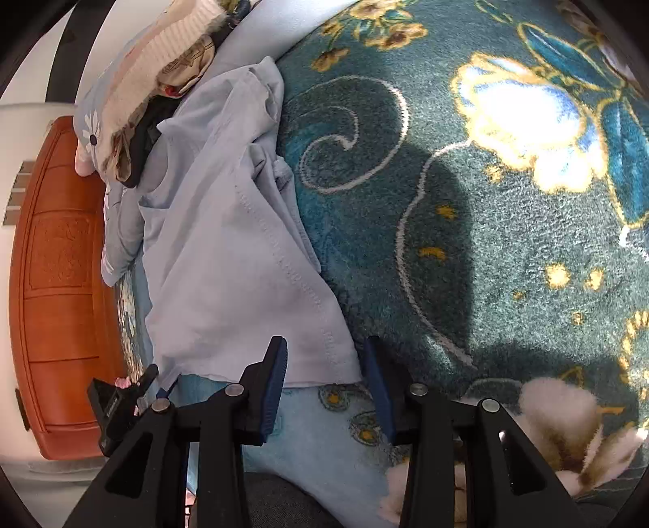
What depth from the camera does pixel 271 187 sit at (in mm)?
146

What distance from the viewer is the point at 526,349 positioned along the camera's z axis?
0.236 ft

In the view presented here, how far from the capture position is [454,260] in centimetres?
9.5

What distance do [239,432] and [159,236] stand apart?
1.139ft

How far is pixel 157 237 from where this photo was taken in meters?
0.324

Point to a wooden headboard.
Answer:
[56, 284]

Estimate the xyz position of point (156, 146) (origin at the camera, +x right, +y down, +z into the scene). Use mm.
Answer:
(-228, -180, 249)

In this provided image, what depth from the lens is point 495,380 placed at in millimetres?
79

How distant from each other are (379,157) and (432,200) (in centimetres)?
3.7

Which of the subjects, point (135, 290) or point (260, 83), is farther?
point (135, 290)

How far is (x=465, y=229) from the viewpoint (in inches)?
3.58

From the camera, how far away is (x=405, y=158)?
0.349ft

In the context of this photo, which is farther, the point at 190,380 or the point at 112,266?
the point at 112,266

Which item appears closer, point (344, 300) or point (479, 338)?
point (479, 338)

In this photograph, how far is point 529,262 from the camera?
72mm

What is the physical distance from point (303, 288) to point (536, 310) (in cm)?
11.4

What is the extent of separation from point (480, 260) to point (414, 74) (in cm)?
10.7

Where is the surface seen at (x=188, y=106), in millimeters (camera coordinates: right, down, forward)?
(-142, -179, 186)
